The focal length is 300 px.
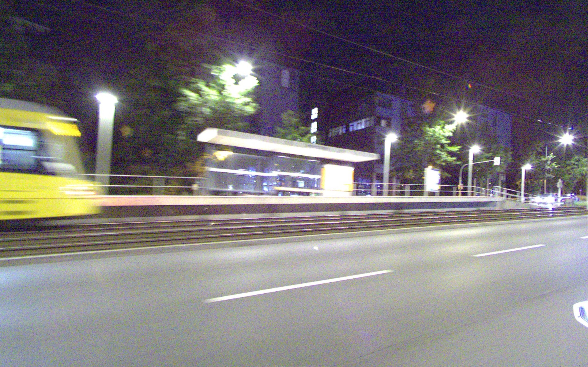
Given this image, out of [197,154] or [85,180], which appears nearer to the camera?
[85,180]

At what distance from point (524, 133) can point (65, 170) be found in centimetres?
7122

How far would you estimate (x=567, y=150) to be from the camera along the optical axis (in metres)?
63.7

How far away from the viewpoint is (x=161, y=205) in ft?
43.9

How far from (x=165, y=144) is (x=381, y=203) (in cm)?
1747

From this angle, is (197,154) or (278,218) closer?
(278,218)

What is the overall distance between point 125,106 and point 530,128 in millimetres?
67349

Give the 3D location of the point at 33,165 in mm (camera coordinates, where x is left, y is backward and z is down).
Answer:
(7458, -8547, -560)

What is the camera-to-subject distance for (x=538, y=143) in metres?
56.9

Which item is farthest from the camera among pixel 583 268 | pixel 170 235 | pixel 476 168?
pixel 476 168

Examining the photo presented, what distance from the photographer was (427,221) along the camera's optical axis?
493 inches

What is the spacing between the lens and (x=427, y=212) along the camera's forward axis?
18.0 m

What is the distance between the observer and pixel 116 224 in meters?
11.3

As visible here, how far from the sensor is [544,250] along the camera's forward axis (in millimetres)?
7070

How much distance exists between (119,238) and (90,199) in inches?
146

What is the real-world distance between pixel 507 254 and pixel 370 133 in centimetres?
5219

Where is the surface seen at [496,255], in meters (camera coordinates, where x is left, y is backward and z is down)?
(-4.37, -6.57, 1.47)

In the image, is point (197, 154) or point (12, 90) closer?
point (12, 90)

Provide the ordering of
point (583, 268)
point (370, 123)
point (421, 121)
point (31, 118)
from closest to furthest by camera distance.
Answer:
1. point (583, 268)
2. point (31, 118)
3. point (421, 121)
4. point (370, 123)

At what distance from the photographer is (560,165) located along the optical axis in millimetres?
63565

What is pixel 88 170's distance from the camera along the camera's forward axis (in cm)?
1078

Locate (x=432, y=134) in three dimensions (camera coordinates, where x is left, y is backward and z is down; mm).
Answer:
(-17829, -39396, -6456)

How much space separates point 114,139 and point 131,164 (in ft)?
8.57
